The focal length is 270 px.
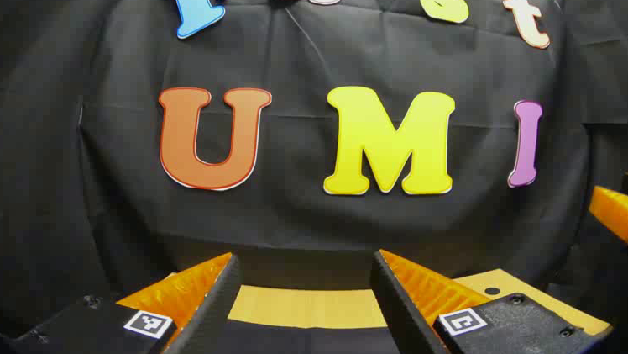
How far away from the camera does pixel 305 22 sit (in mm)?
622

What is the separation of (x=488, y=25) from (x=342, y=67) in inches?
23.50

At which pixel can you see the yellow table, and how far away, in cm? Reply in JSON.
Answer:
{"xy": [303, 306], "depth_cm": 62.2}

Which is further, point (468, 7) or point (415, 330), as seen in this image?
point (468, 7)

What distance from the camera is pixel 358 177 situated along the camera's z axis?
2.221 feet

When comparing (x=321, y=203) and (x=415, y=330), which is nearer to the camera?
(x=415, y=330)

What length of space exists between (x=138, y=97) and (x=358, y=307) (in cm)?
89.1

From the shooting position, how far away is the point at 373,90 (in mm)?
654

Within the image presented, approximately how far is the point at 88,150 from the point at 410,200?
0.972 m

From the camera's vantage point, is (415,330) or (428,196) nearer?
(415,330)

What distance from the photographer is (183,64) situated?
0.621 m

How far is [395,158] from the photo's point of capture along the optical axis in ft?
2.217

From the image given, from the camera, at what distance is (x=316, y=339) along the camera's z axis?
479mm

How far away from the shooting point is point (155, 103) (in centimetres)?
62.8

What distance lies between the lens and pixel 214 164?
657mm

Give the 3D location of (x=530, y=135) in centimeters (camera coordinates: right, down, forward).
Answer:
(71.5, -12.8, 66.8)

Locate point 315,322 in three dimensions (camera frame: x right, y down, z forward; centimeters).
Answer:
(0.5, 39.3, 55.2)

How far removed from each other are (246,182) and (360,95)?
0.387 meters
